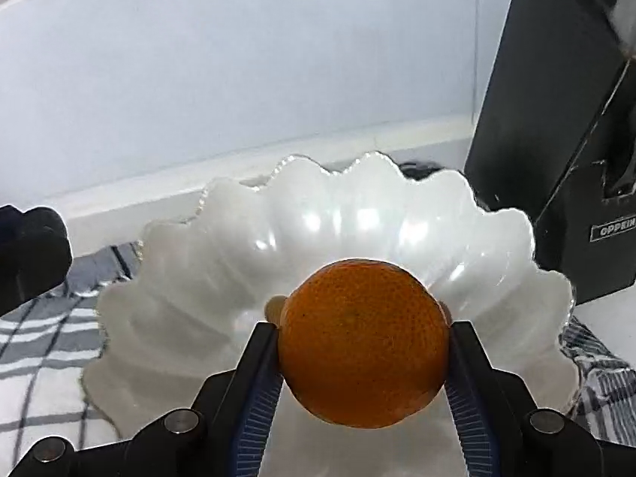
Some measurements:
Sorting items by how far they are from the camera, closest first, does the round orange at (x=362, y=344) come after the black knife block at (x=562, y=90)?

no

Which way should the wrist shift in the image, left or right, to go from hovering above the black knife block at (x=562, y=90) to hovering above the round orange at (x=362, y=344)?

left

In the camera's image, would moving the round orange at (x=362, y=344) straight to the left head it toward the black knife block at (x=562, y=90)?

no

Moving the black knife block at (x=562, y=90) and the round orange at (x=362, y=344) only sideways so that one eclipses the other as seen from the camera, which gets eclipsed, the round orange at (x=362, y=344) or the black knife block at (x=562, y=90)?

the black knife block

